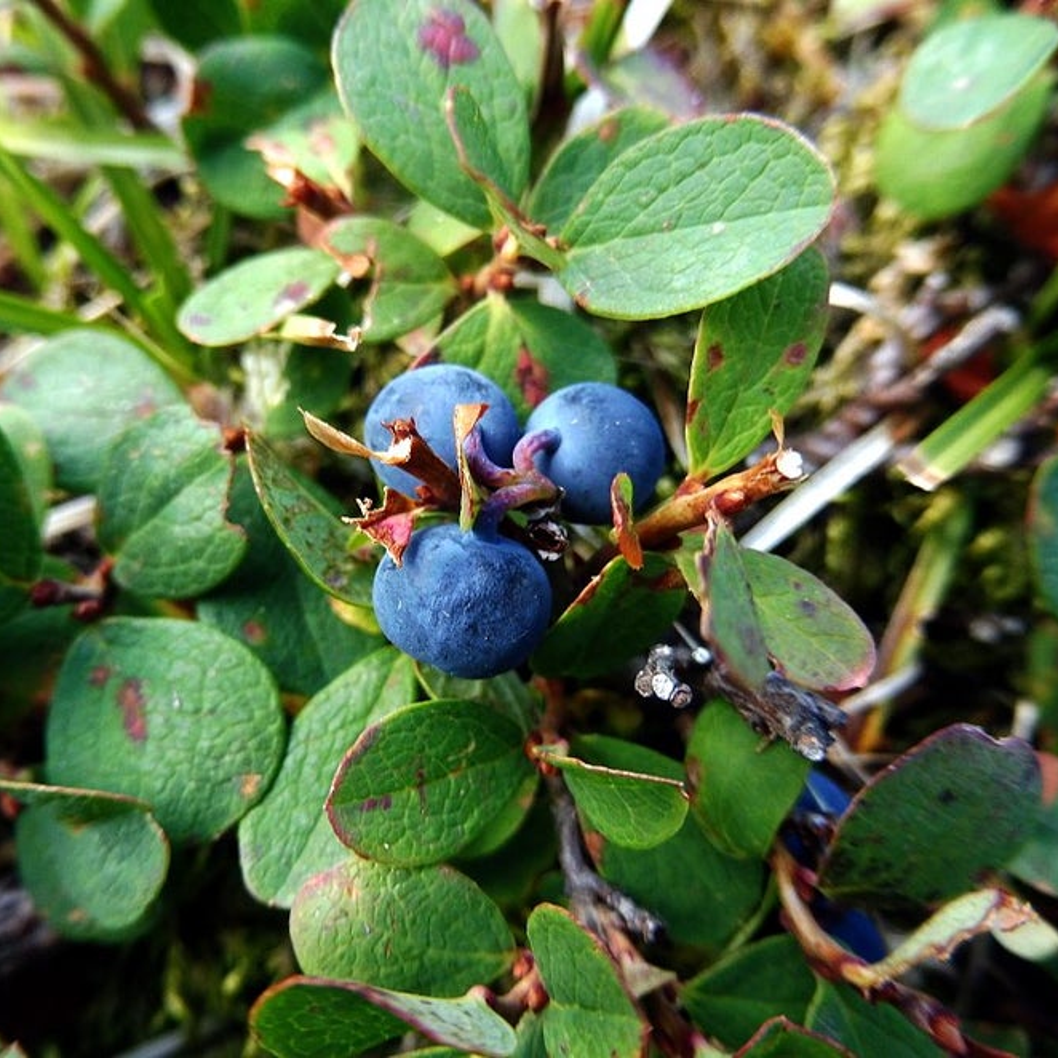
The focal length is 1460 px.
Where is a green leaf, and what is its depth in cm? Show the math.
Location: (694, 218)
Opposite edges: (560, 278), (822, 160)
Apparent size = sqrt((822 - 560)^2 + (278 - 160)^2) = 287 px
Actual size ≈ 1.4 cm
Depth = focal length * actual size / apparent size = 1460 * 1.4 / 287 = 7.1 cm
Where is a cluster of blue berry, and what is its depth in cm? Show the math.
Location: (480, 560)
Opposite edges: (413, 656), (579, 384)
Apparent size = sqrt((579 - 413)^2 + (656 - 384)^2) = 319 px
Actual size ≈ 1.4 cm
Depth = focal length * actual size / apparent size = 1460 * 1.4 / 319 = 6.4 cm
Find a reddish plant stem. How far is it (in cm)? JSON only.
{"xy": [718, 499], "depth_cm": 6.6}
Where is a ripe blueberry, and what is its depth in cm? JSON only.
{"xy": [464, 601], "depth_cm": 6.3}
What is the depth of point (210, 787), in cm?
7.4
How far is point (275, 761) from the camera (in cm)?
7.4
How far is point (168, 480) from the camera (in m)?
0.079
